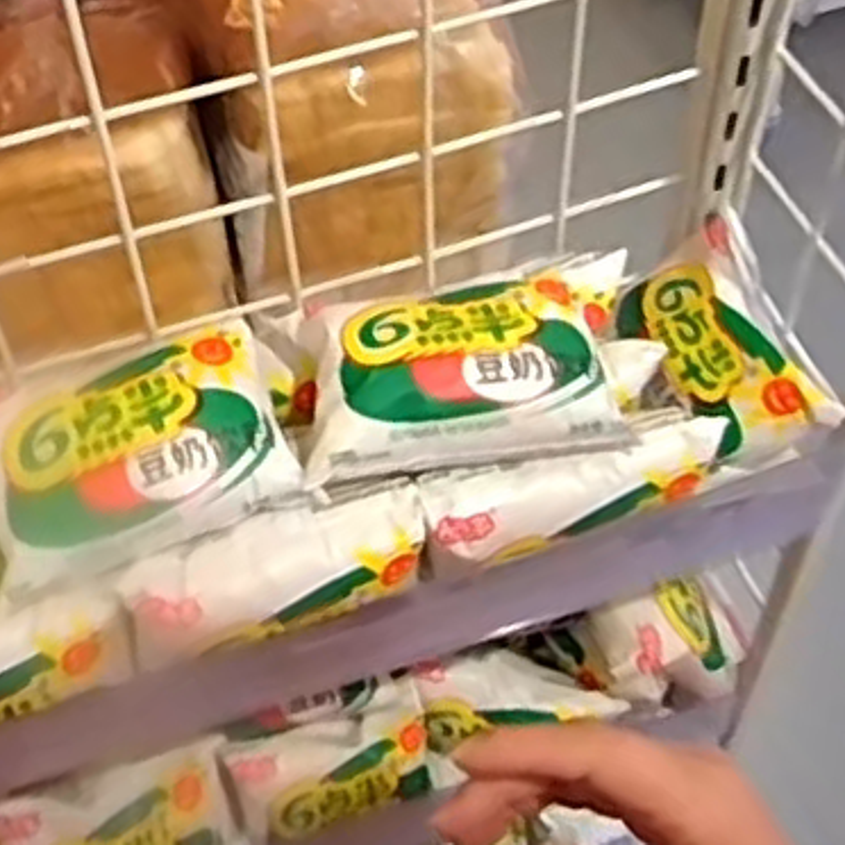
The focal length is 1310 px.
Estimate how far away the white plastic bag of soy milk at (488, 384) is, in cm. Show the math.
Edge pixels: (306, 469), (628, 425)
True span ≈ 10.1 cm
Span in the image = √((628 − 306)² + (469 − 425)²) = 325 px
Depth = focal length × true span ÷ span in the image = 1310 × 10.1 ÷ 325 = 40.7 cm
